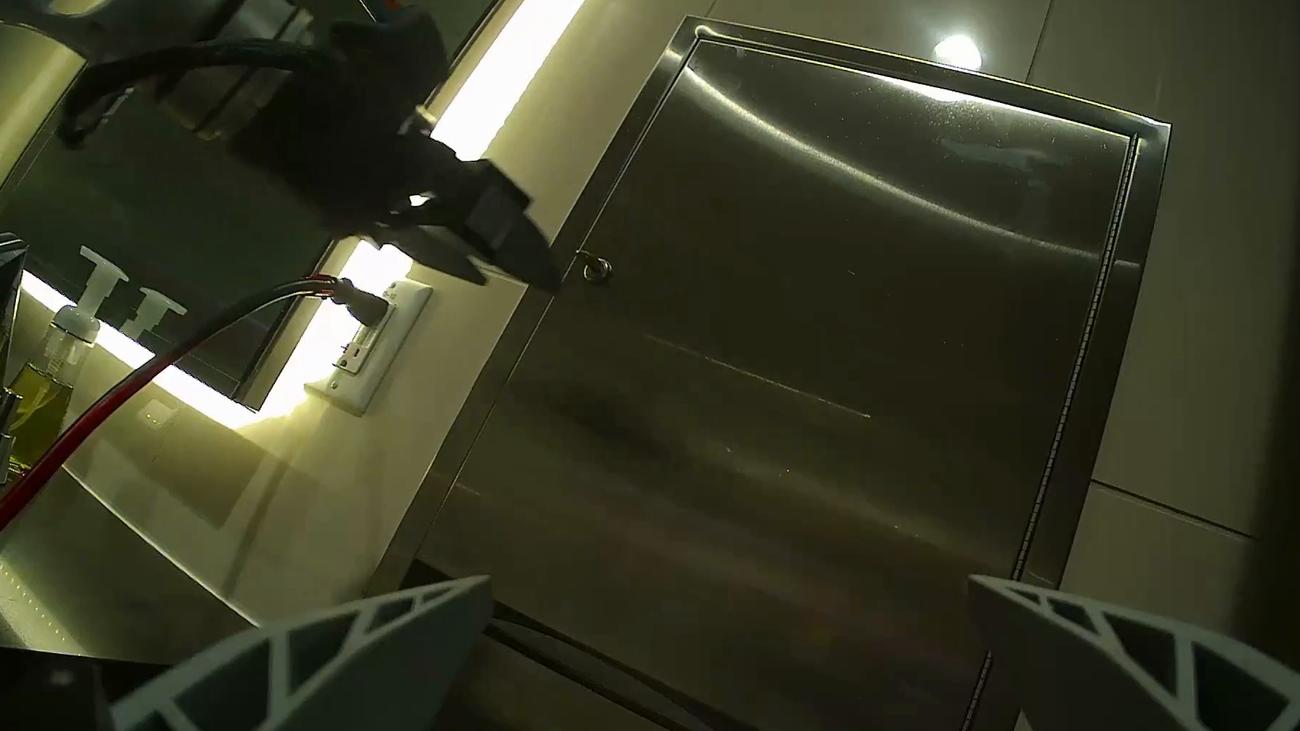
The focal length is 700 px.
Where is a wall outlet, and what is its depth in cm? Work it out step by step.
Position in the image: (364, 361)
Edge pixels: (332, 403), (404, 278)
Apparent span = √((404 - 332)² + (403 - 278)²) = 144 px
Real span ≈ 12.0 cm
Distance = focal length · real span / apparent span = 700 · 12.0 / 144 = 58.3 cm
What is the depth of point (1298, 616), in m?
0.391
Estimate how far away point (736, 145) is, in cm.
57.4
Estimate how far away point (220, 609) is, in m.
0.509
